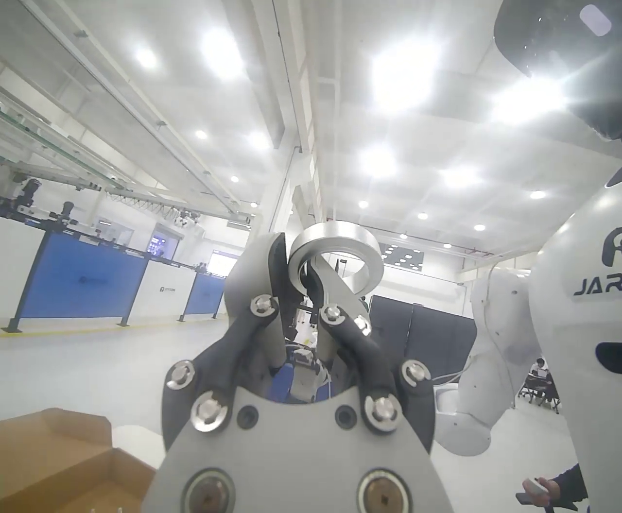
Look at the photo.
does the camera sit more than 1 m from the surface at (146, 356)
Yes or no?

Yes

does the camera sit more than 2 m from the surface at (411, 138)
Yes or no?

Yes

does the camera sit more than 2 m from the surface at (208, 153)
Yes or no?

Yes

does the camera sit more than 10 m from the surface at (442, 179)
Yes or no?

No

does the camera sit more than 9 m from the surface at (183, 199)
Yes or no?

No

